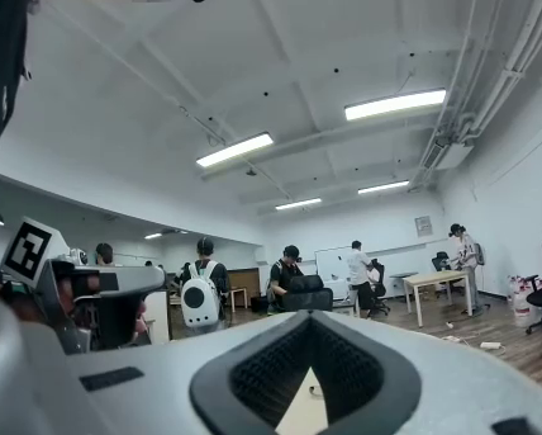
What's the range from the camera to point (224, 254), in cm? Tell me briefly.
I'd say 693 centimeters.

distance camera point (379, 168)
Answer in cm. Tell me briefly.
It's about 414 centimeters away.

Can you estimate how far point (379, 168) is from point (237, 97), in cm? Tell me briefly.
Roughly 359 centimeters in a straight line.

